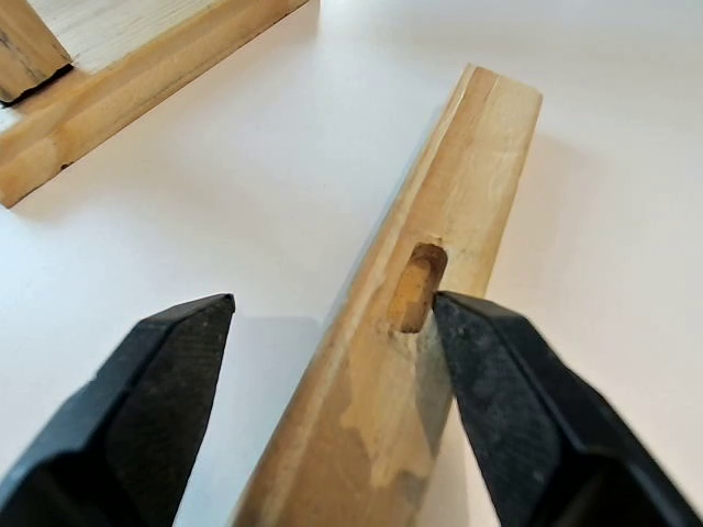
<question>Is the peg at x=417, y=287 further back in the scene than the surface at x=349, y=242?</question>
<answer>no</answer>
<question>What's the z-distance of the surface at x=220, y=357 from the camera? Reply in plain English.</question>
<answer>The distance from the camera to the surface at x=220, y=357 is 96 millimetres.</answer>
<question>I'd like to know the distance between the peg at x=417, y=287 and the surface at x=51, y=108. Reply in plain English.</question>
<answer>The Euclidean distance from the peg at x=417, y=287 to the surface at x=51, y=108 measures 191 millimetres.</answer>
